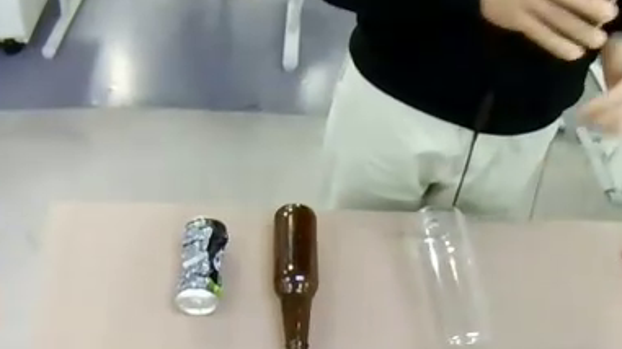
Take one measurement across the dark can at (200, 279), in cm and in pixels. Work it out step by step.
Physical size ≈ 11.5 cm
Edges: (196, 315), (207, 218)
Size in the image = √((207 - 196)² + (315 - 218)²) = 98 px
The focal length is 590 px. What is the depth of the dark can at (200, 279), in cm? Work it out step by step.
Depth = focal length × physical size / size in the image = 590 × 11.5 / 98 = 69.2 cm
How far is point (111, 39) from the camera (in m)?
2.122
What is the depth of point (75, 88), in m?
1.940
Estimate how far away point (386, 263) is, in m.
0.775
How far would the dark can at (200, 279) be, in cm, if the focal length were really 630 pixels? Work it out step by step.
Depth = focal length × physical size / size in the image = 630 × 11.5 / 98 = 73.9 cm
